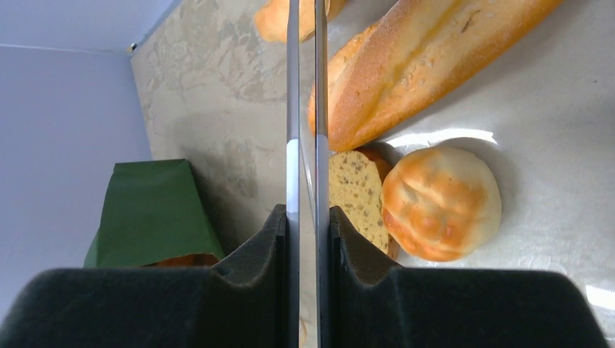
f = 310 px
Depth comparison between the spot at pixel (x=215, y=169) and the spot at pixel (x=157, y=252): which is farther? the spot at pixel (x=215, y=169)
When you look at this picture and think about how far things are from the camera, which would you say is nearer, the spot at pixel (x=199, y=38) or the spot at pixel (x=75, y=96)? the spot at pixel (x=199, y=38)
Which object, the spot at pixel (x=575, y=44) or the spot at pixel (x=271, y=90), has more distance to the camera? the spot at pixel (x=271, y=90)
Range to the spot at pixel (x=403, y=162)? approximately 0.209 metres
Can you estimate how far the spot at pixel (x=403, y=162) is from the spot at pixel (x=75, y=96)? approximately 0.701 metres
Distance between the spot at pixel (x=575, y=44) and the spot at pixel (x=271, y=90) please approximately 0.263 metres
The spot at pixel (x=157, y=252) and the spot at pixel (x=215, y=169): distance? approximately 0.178 metres
